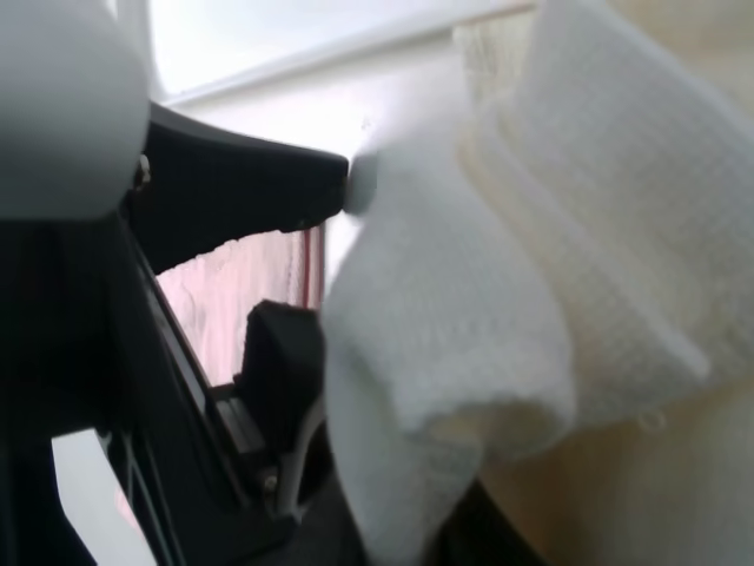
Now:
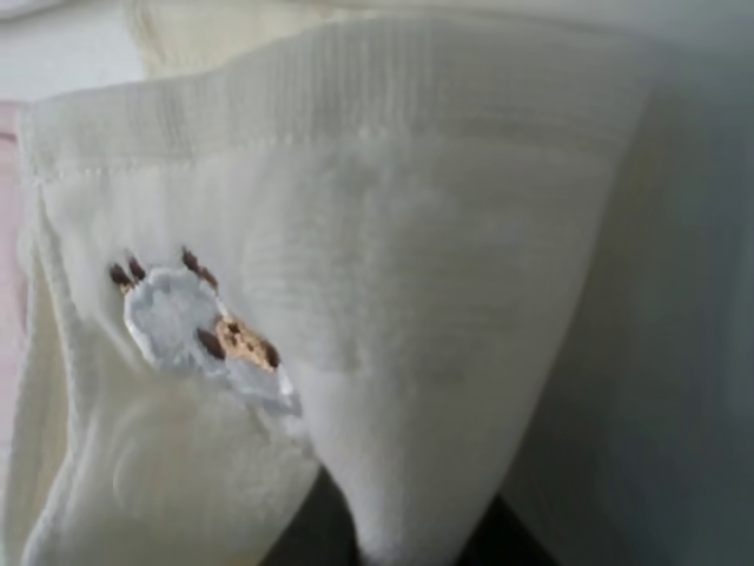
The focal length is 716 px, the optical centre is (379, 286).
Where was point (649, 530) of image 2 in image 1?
on the gripper
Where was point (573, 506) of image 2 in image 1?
on the gripper
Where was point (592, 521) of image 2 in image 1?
on the gripper
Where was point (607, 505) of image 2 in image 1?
on the gripper
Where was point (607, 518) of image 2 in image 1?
on the gripper
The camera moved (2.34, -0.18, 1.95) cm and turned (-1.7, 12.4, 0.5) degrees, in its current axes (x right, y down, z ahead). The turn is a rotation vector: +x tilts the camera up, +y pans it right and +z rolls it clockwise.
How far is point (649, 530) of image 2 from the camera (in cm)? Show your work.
Match in image 1: it moves with the camera, so can't triangulate
Estimated depth ~ 8.9 cm
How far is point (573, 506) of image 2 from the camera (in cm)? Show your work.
Match in image 1: it moves with the camera, so can't triangulate
Estimated depth ~ 11.2 cm
